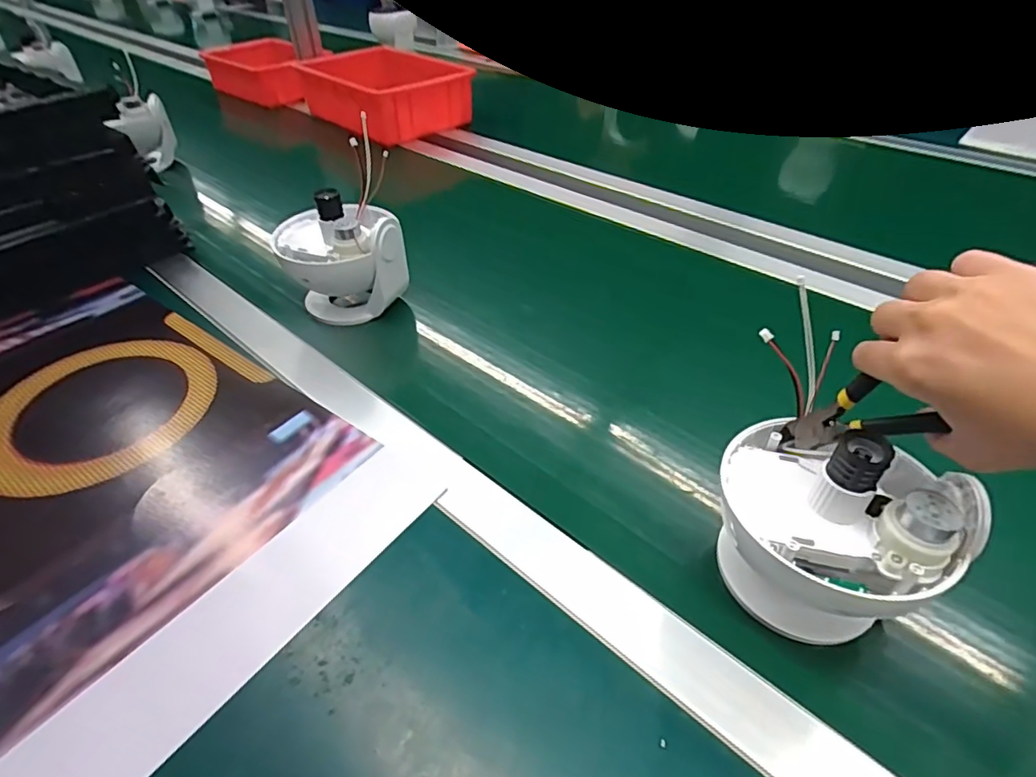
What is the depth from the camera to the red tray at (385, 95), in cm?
100.3
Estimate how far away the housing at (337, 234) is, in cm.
54.5
